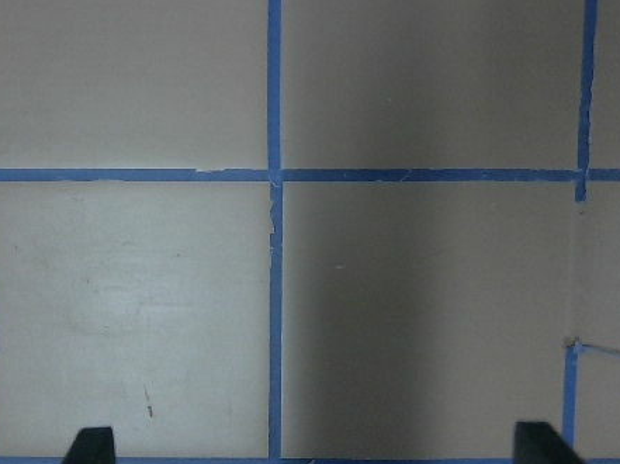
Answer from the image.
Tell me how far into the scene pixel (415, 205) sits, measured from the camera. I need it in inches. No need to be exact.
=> 21
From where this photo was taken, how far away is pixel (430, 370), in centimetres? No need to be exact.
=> 55
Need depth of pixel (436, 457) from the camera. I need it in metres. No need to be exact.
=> 0.56
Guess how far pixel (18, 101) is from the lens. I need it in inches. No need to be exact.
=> 19
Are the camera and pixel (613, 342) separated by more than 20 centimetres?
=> yes
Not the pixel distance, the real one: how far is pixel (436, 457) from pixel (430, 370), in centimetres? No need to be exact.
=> 7
